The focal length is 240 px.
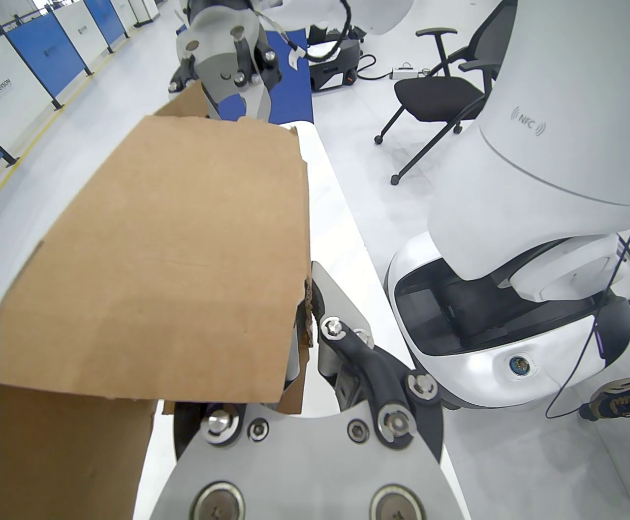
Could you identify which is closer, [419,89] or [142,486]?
[142,486]

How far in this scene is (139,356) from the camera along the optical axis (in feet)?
0.196

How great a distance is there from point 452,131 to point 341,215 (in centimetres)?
182.9

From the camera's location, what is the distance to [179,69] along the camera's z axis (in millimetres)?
180

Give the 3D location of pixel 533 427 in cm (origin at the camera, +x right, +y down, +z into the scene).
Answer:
(81.0, 57.3, 75.8)

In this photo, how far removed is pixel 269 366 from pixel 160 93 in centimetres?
373.0

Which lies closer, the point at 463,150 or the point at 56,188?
the point at 463,150

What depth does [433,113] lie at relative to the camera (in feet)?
3.732

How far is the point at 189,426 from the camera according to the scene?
0.209ft

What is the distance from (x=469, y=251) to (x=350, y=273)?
17.5cm

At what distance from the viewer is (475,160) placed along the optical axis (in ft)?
0.893

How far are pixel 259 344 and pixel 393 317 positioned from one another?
1.068 ft

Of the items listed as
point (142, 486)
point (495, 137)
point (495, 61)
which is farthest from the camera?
point (495, 61)

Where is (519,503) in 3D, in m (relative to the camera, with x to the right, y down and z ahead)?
(0.696, 0.775, 0.653)

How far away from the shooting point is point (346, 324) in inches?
3.59

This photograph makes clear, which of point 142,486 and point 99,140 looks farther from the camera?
point 99,140

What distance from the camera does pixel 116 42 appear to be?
13.442 feet

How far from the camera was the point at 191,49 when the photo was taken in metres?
0.180

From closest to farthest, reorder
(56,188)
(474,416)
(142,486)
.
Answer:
(142,486) → (474,416) → (56,188)

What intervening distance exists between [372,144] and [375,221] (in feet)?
2.441

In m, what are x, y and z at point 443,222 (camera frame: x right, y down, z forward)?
(0.209, -0.067, 0.355)

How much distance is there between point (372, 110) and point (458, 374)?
6.882ft

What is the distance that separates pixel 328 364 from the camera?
0.089 meters
